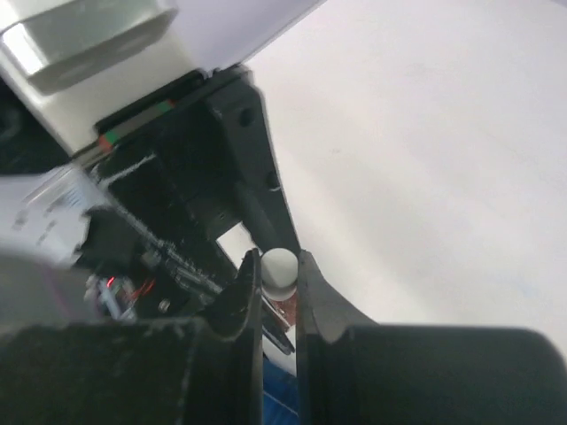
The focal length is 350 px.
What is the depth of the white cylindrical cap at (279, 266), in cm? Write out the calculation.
Physical span: about 2.0 cm
Opposite edges: (279, 248), (279, 300)
Apparent span = 300 - 248 = 52 px
Distance = focal length * physical span / apparent span = 350 * 2.0 / 52 = 13.5 cm
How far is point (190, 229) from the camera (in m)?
0.144
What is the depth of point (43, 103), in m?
0.111
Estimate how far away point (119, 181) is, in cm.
11.8
